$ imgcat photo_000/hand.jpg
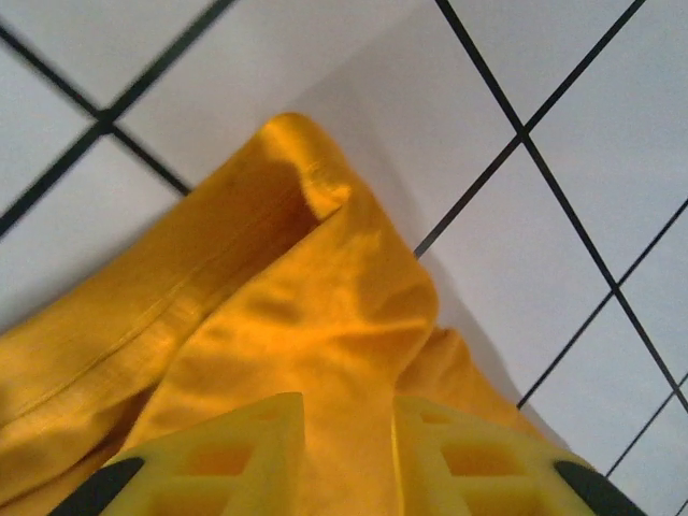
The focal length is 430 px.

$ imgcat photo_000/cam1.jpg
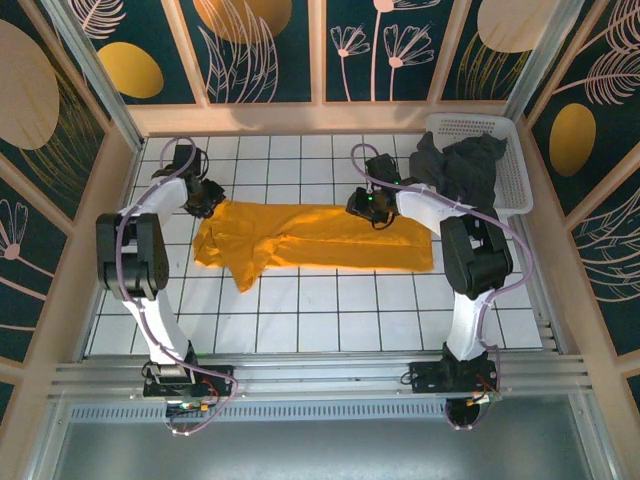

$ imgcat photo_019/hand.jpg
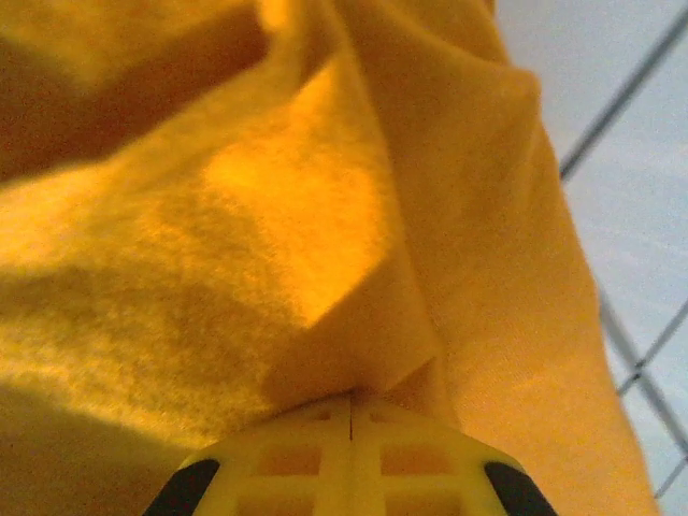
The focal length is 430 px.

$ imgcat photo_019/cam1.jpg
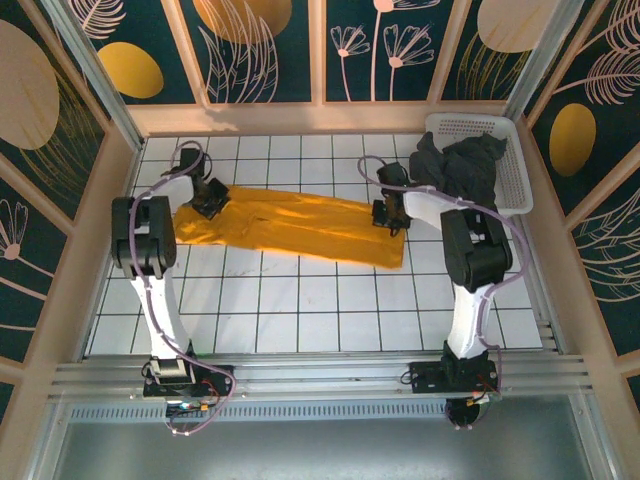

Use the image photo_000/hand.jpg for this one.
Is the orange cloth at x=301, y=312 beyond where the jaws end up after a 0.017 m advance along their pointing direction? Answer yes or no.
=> yes
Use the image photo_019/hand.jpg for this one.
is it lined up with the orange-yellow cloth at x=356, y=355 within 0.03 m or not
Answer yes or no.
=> yes
